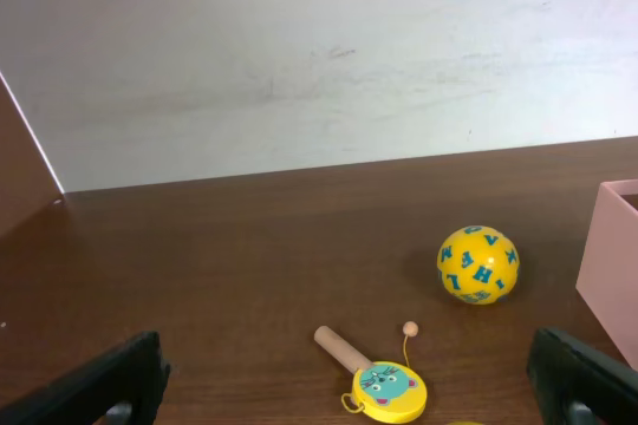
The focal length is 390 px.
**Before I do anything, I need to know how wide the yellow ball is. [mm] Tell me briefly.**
67 mm or so.

